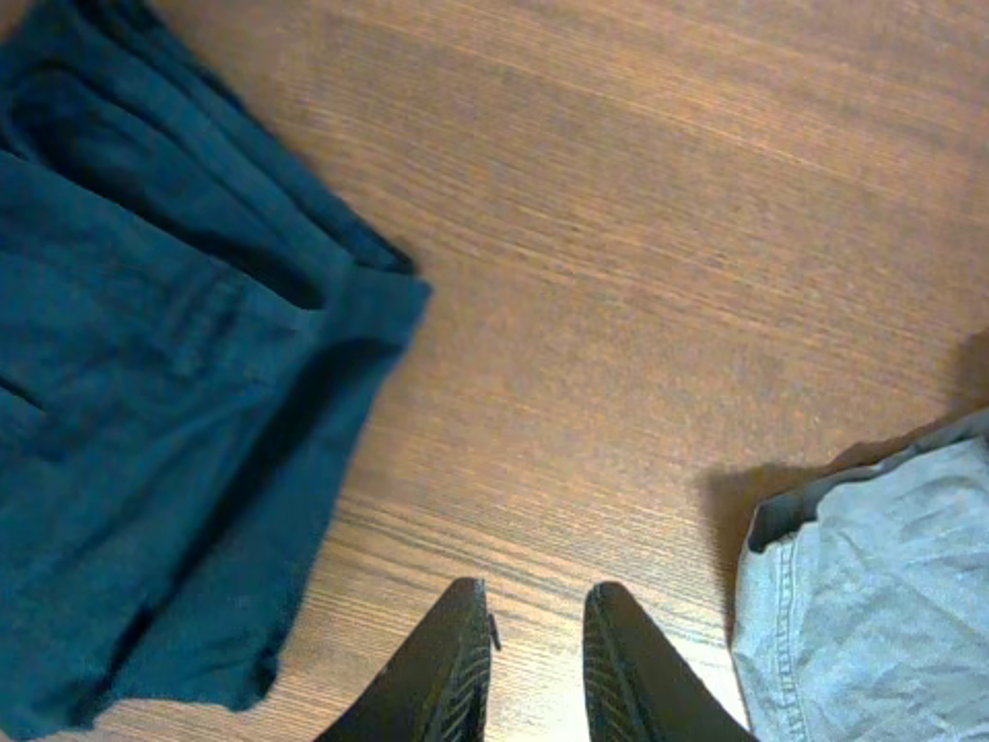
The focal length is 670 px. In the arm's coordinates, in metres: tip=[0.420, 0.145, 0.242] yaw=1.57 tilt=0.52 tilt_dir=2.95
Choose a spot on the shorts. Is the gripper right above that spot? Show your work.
Shorts: at (87, 392)
Spot straight below the gripper: (483, 475)
Error right in the picture: about -0.194 m
Error up in the picture: about 0.040 m
Picture right, in the arm's axes = (cos(yaw), sin(yaw)) = (cos(1.57), sin(1.57)) = (0.001, 1.000)
Picture up, in the arm's axes = (-sin(yaw), cos(yaw)) = (-1.000, 0.001)
Move = error right * picture right + error up * picture up = -0.194 * (0.001, 1.000) + 0.040 * (-1.000, 0.001) = (-0.040, -0.194) m
New position = tip + move = (0.420, 0.145) + (-0.040, -0.194) = (0.380, -0.049) m
Distance to move = sqrt((-0.040)^2 + (-0.194)^2) = 0.198 m
Lined up (within 0.02 m)? 0.198 >= 0.02, so no
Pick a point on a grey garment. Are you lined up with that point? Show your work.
Grey garment: at (952, 578)
Spot straight below the gripper: (483, 475)
Error right in the picture: about 0.254 m
Error up in the picture: about -0.055 m
Picture right, in the arm's axes = (cos(yaw), sin(yaw)) = (cos(1.57), sin(1.57)) = (0.001, 1.000)
Picture up, in the arm's axes = (-sin(yaw), cos(yaw)) = (-1.000, 0.001)
Move = error right * picture right + error up * picture up = 0.254 * (0.001, 1.000) + (-0.055) * (-1.000, 0.001) = (0.055, 0.254) m
New position = tip + move = (0.420, 0.145) + (0.055, 0.254) = (0.475, 0.399) m
Distance to move = sqrt(0.055^2 + 0.254^2) = 0.260 m
Lined up (within 0.02 m)? 0.260 >= 0.02, so no
